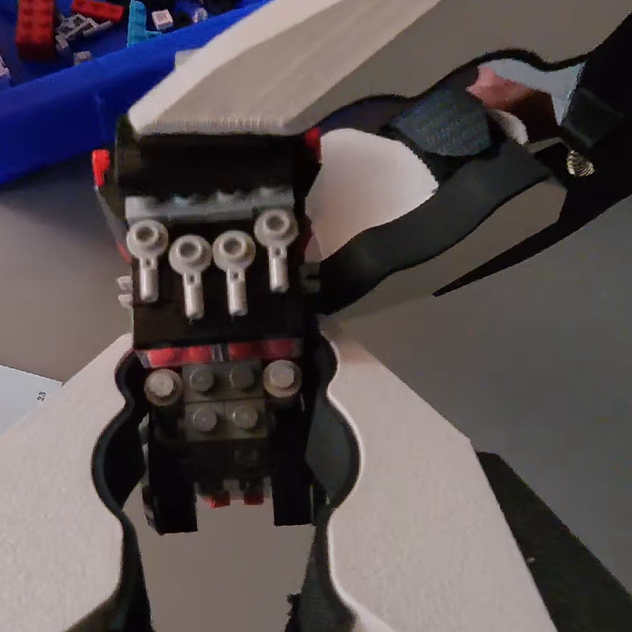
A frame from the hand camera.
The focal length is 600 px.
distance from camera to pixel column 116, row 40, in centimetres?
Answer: 30.1cm
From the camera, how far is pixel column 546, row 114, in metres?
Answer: 0.184m
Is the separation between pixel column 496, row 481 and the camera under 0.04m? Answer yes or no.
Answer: no
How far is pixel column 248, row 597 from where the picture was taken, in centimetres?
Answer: 19.9cm
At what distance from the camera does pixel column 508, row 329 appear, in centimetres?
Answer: 27.3cm
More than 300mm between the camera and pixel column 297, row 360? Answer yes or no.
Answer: no
